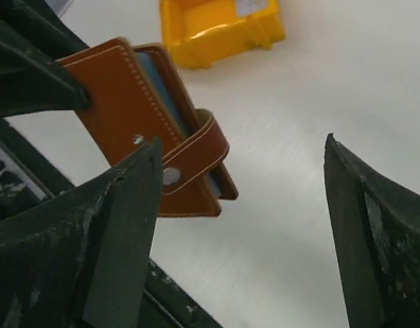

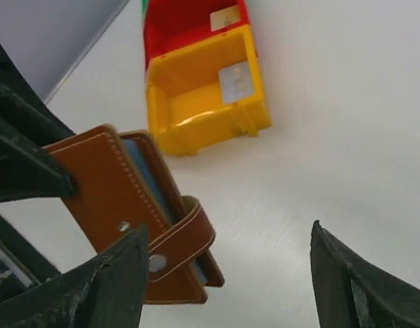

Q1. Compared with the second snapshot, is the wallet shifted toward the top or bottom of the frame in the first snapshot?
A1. top

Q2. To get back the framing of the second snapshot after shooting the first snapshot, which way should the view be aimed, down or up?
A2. up

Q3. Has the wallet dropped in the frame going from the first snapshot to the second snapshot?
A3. yes

